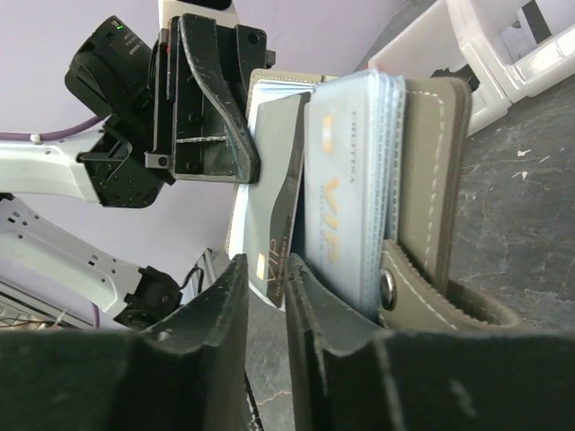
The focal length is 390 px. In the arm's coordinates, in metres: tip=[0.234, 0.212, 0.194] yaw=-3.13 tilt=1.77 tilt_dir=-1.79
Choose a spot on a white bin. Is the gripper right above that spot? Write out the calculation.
White bin: at (530, 63)
Going straight down, the gripper lands at: (517, 430)
Error right in the picture ≈ 0.163 m
Error up in the picture ≈ 0.215 m
Picture right, in the arm's axes = (cos(yaw), sin(yaw)) = (cos(-3.13), sin(-3.13)) = (-1.000, -0.012)
Picture up, in the arm's axes = (-sin(yaw), cos(yaw)) = (0.012, -1.000)
Move = error right × picture right + error up × picture up = 0.163 × (-1.000, -0.012) + 0.215 × (0.012, -1.000) = (-0.160, -0.217) m
Target = tip + move = (0.234, 0.212) + (-0.160, -0.217) = (0.074, -0.005) m
Distance to move = √((-0.160)² + (-0.217)²) = 0.270 m
Lined up (within 0.02 m)? 0.270 ≥ 0.02, so no
